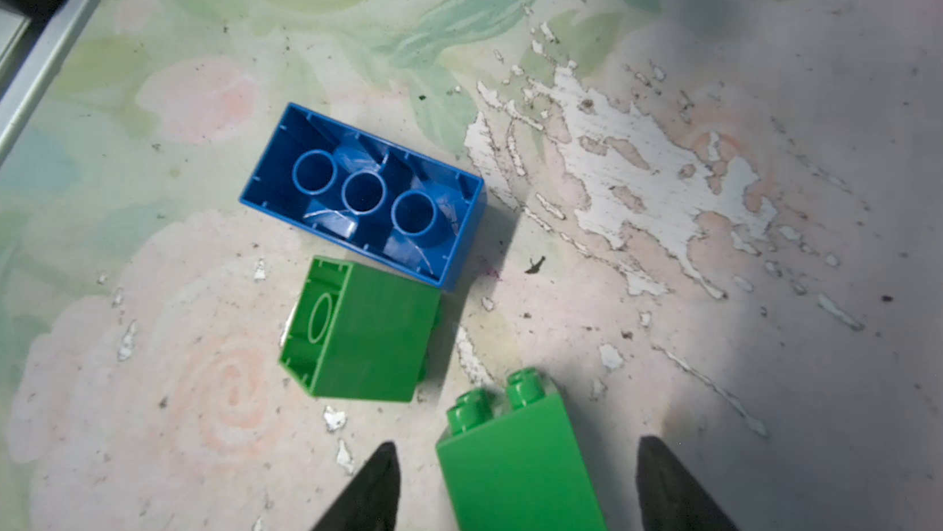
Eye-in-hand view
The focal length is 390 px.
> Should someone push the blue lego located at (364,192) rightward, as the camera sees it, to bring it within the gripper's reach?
yes
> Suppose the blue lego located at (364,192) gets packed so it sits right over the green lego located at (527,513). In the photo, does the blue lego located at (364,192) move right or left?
right
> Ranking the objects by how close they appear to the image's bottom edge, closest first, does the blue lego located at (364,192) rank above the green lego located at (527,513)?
no
